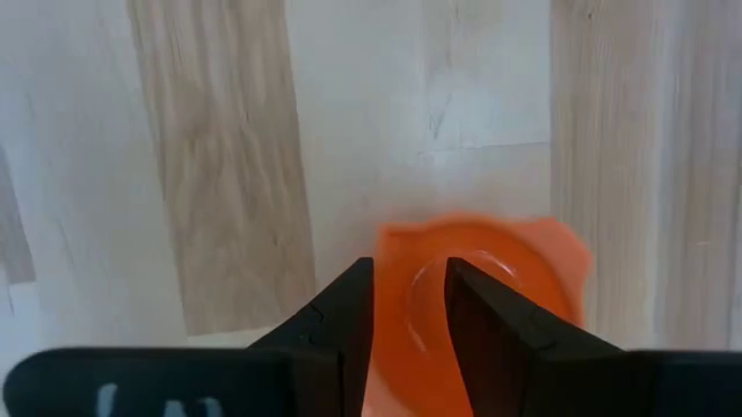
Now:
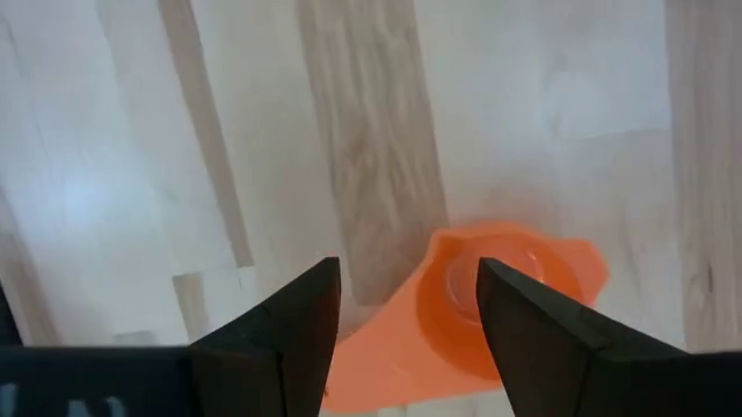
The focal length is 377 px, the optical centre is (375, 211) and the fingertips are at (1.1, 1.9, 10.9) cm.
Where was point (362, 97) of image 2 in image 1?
[206, 64]
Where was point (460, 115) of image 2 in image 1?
[330, 101]
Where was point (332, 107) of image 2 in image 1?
[163, 72]
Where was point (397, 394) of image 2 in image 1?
out of view
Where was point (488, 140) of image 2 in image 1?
[361, 135]
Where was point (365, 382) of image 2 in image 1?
out of view
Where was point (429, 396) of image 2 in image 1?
out of view
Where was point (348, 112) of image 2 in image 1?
[186, 82]
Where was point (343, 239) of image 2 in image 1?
[175, 249]
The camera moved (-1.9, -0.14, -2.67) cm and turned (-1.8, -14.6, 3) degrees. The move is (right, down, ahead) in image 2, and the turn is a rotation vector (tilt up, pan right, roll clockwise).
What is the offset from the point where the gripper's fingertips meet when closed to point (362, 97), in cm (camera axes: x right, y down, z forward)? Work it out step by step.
In image 1: (206, 64)
Lens distortion: small
With the camera's turn undone = (206, 64) rotated by (1.8, 14.6, -3) degrees = (303, 68)
Disparity in x = 303 - 362 = -59 px
Pixels from centre = 303 - 375 = -72 px
Depth = (focal length * move right - pixels from centre * move ahead) / disparity = (377 * (-1.9) - (-72) * (-2.67)) / (-59) = (-716.3 - 192.24) / (-59) = -908.54 / (-59) = 15.4 cm
Right of the camera = (x - centre x) * depth / focal length = (362 - 375) * 15.4 / 377 = -0.5 cm
Down from the camera = (y - centre y) * depth / focal length = (97 - 211) * 15.4 / 377 = -4.7 cm
Offset = (right, down, depth) - fingertips = (-0.5, -4.7, 15.4) - (1.1, 1.9, 10.9) = (-1.6, -6.6, 4.5) cm
Would closing now pinch that exact spot? no
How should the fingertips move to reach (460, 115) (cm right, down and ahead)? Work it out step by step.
In image 1: (330, 101)
Lens distortion: small
With the camera's turn undone = (330, 101) rotated by (1.8, 14.6, -3) degrees = (420, 88)
Disparity in x = 420 - 460 = -40 px
Pixels from centre = 420 - 375 = 45 px
Depth = (focal length * move right - pixels from centre * move ahead) / disparity = (377 * (-1.9) - 45 * (-2.67)) / (-40) = (-716.3 - (-120.15)) / (-40) = -596.15 / (-40) = 14.9 cm
Right of the camera = (x - centre x) * depth / focal length = (460 - 375) * 14.9 / 377 = 3.4 cm
Down from the camera = (y - centre y) * depth / focal length = (115 - 211) * 14.9 / 377 = -3.8 cm
Offset = (right, down, depth) - fingertips = (3.4, -3.8, 14.9) - (1.1, 1.9, 10.9) = (2.3, -5.7, 4.0) cm
Would closing now pinch that exact spot? no
